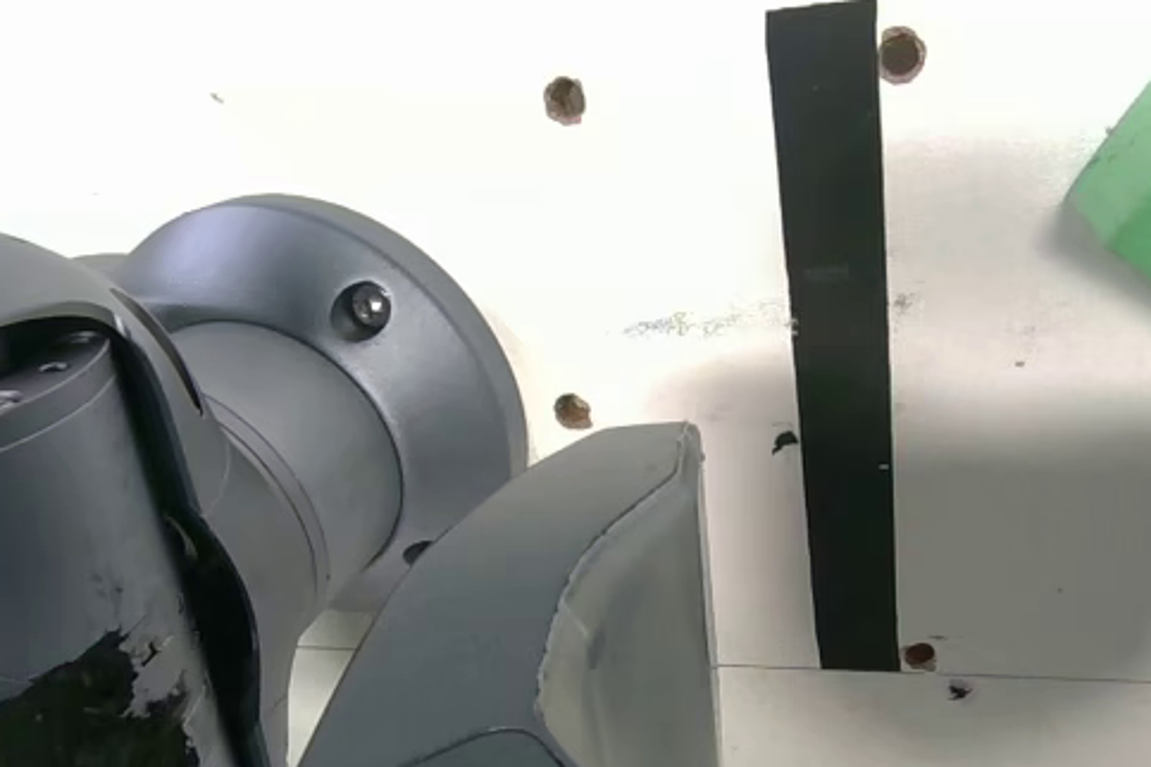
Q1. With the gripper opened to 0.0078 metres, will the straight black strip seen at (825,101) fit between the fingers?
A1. No.

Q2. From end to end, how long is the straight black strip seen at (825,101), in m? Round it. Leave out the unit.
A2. 0.15

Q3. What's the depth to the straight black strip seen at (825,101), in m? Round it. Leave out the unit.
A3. 0.17

